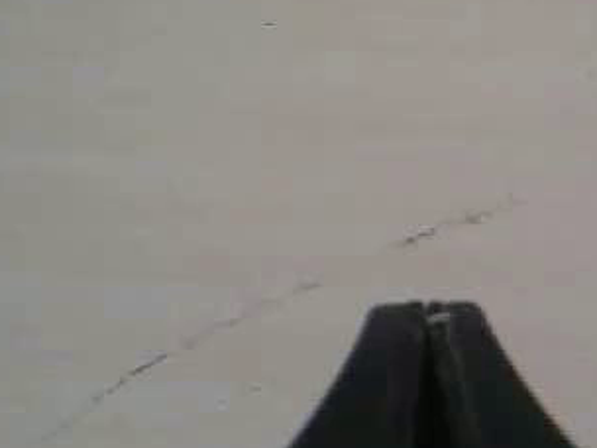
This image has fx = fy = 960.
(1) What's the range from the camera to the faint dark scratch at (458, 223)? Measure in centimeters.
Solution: 38.4 centimeters
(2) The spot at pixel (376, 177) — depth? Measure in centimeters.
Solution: 40.7 centimeters
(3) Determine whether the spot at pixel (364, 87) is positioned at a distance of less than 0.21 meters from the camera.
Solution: no
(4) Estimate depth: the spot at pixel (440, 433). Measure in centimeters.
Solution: 9.4 centimeters
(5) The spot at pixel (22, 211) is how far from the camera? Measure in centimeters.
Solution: 40.3 centimeters
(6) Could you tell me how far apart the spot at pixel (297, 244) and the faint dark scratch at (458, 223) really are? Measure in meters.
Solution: 0.065 meters
